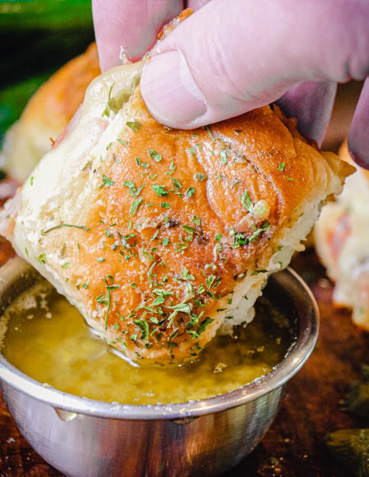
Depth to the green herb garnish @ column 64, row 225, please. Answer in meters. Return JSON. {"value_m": 0.187}
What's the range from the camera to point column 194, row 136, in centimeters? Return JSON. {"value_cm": 18.6}
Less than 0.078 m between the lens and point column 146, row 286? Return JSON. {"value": false}
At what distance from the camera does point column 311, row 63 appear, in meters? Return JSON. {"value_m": 0.155}
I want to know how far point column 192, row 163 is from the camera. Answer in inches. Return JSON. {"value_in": 7.3}
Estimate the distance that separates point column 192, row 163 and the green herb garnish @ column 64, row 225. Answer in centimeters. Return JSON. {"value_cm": 3.7}
